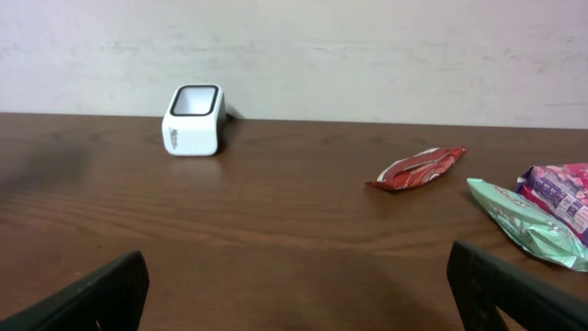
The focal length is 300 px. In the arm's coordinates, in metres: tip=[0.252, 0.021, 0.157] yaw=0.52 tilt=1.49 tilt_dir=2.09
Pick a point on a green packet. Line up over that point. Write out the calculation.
Green packet: pixel (537, 231)
Where the gripper would land: below the image
Offset right in the image ≈ 0.228 m
Offset up in the image ≈ 0.146 m
Image right, in the arm's axes = (cos(yaw), sin(yaw)) = (cos(0.52), sin(0.52)) = (0.868, 0.497)
Image up, in the arm's axes = (-sin(yaw), cos(yaw)) = (-0.497, 0.868)
Move = offset right × image right + offset up × image up = 0.228 × (0.868, 0.497) + 0.146 × (-0.497, 0.868) = (0.125, 0.240) m
Goal = tip + move = (0.252, 0.021) + (0.125, 0.240) = (0.377, 0.261) m
Length of the move = √(0.125² + 0.240²) = 0.271 m
Lined up before moving (within 0.02 m)? 0.271 ≥ 0.02, so no
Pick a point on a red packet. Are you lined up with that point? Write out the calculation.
Red packet: pixel (415, 170)
Where the gripper would land: below the image
Offset right in the image ≈ 0.165 m
Offset up in the image ≈ 0.285 m
Image right, in the arm's axes = (cos(yaw), sin(yaw)) = (cos(0.52), sin(0.52)) = (0.868, 0.497)
Image up, in the arm's axes = (-sin(yaw), cos(yaw)) = (-0.497, 0.868)
Move = offset right × image right + offset up × image up = 0.165 × (0.868, 0.497) + 0.285 × (-0.497, 0.868) = (0.002, 0.329) m
Goal = tip + move = (0.252, 0.021) + (0.002, 0.329) = (0.254, 0.350) m
Length of the move = √(0.002² + 0.329²) = 0.329 m
Lined up (within 0.02 m)? 0.329 ≥ 0.02, so no
